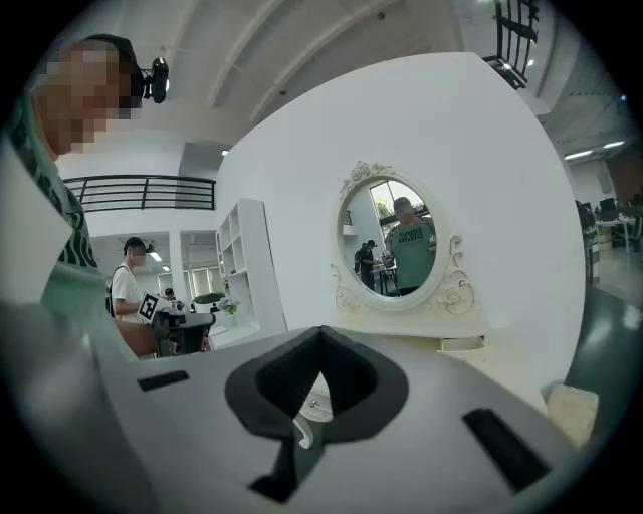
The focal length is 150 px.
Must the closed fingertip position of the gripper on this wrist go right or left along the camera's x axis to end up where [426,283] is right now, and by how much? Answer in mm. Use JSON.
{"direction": "right", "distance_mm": 424}

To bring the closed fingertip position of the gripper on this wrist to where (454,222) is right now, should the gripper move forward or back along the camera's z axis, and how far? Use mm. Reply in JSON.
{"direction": "forward", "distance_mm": 345}

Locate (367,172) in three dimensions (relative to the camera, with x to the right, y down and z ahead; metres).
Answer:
(0.207, -0.391, 0.637)

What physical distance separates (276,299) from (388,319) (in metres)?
0.941

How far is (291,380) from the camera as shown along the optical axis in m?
0.072

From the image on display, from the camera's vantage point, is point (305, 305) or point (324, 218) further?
point (305, 305)

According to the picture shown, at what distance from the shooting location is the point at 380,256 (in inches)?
27.58

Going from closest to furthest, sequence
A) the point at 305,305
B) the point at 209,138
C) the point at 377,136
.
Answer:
the point at 377,136 < the point at 305,305 < the point at 209,138

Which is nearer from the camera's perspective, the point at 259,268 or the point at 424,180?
the point at 424,180

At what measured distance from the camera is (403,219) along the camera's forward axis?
0.608 metres

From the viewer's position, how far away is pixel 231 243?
4.244 ft

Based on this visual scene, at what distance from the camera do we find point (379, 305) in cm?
67.2

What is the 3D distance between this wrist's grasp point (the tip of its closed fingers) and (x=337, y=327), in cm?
84.3

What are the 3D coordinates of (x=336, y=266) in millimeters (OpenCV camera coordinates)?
(73, 57, 820)

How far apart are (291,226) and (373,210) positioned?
615 mm

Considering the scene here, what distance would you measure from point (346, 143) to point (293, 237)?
70.1 centimetres

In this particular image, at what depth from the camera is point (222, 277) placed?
1650mm

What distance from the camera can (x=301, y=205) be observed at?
100.3cm

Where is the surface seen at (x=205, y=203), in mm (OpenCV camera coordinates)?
(-2613, -1182, 2788)

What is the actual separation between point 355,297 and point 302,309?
1.611 feet

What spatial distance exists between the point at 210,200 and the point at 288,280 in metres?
3.196

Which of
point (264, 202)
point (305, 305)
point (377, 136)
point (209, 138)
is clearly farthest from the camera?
point (209, 138)

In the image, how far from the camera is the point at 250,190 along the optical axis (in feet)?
5.125

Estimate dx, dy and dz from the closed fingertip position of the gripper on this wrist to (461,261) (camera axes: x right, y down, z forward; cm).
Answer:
(52.3, -3.3, 34.1)

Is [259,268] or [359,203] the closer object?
[359,203]

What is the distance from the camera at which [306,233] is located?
0.991 m

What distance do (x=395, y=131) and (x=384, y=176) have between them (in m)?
0.240
